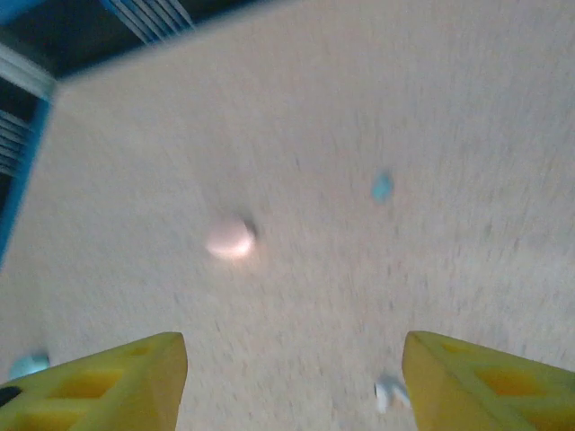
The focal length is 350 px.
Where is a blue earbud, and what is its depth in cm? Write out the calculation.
Position in the image: (381, 185)
Opposite edges: (382, 172), (382, 202)
Apparent size = 202 - 172 = 30 px
Physical size ≈ 3.0 cm
Depth = focal length * physical size / apparent size = 350 * 3.0 / 30 = 35.0 cm
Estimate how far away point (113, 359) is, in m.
0.07
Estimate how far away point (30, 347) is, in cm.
53.2
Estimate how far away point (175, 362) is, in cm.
8.6
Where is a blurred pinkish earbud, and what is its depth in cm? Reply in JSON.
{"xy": [230, 240], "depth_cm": 37.8}
